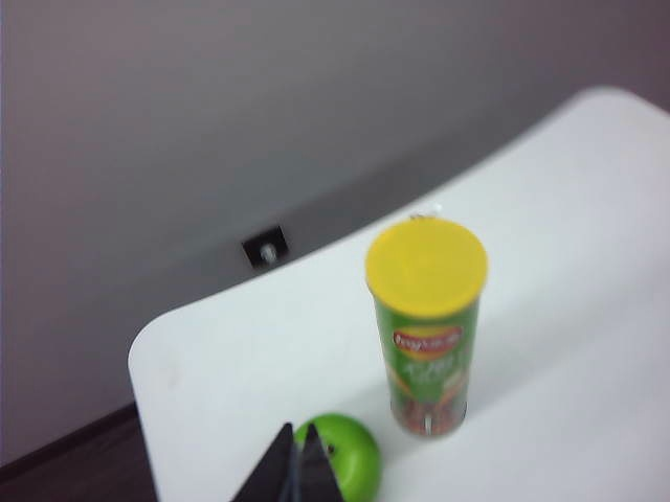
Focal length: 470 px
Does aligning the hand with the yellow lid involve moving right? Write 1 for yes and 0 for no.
1
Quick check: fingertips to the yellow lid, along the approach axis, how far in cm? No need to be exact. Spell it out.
eighteen centimetres
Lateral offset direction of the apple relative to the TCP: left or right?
right
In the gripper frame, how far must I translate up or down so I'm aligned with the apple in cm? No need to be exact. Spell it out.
twenty-two centimetres down
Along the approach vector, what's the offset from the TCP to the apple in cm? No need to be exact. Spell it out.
eighteen centimetres
